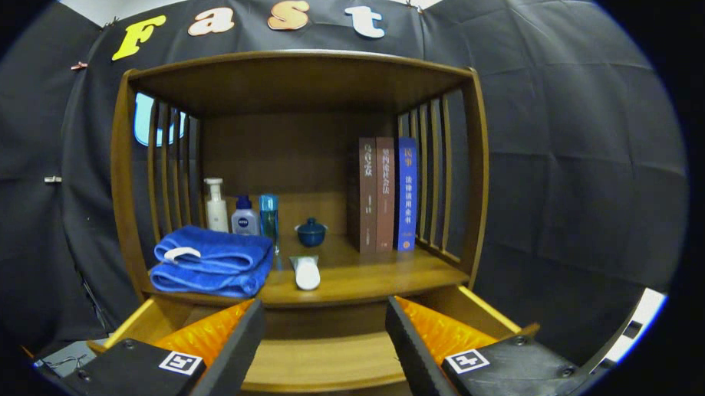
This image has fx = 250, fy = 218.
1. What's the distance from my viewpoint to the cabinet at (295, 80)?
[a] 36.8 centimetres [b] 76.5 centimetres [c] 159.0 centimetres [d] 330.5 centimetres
[a]
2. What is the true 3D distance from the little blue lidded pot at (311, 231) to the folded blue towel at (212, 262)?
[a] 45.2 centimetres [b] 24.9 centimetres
[b]
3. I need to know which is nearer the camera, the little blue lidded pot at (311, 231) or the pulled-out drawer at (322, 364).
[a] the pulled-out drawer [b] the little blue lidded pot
[a]
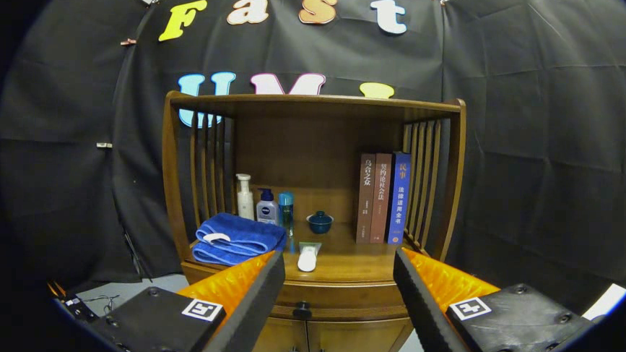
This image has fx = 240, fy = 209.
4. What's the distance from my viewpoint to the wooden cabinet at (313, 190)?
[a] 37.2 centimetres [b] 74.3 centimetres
[b]
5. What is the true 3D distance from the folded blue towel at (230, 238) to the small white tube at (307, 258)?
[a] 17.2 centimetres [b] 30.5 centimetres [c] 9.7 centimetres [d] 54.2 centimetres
[a]
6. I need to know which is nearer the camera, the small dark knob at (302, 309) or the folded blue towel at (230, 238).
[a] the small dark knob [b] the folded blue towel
[a]
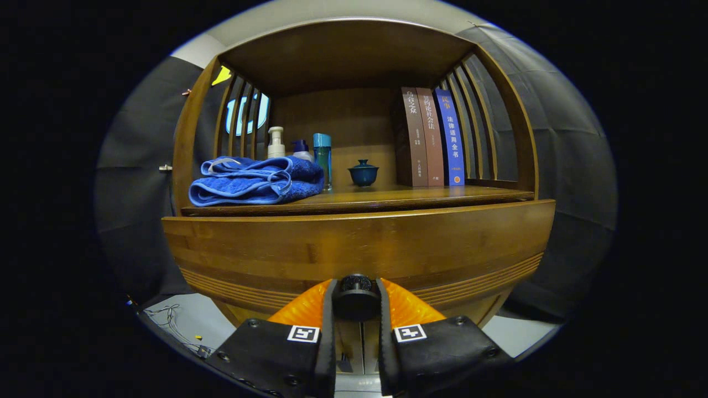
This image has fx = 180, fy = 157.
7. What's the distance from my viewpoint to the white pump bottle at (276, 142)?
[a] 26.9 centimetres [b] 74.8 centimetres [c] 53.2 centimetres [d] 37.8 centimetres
[d]
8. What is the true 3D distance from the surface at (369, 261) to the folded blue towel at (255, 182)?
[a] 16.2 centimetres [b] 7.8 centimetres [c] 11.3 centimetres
[a]
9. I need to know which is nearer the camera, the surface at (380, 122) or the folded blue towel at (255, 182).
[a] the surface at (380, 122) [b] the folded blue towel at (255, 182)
[b]
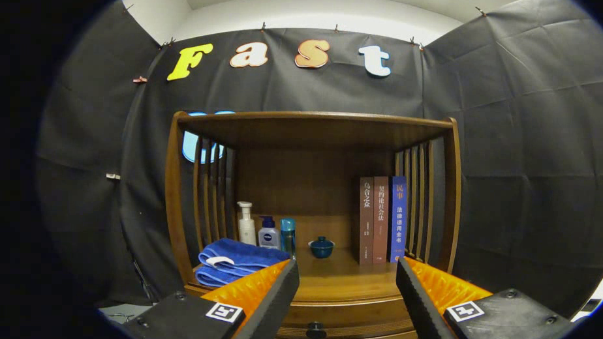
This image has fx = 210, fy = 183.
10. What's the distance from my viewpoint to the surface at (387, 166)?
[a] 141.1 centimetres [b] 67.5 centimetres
[b]
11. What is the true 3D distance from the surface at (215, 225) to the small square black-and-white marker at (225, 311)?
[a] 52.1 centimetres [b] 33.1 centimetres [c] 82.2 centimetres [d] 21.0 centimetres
[a]
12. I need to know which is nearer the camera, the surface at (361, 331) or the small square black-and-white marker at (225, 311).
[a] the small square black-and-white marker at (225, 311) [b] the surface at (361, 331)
[a]
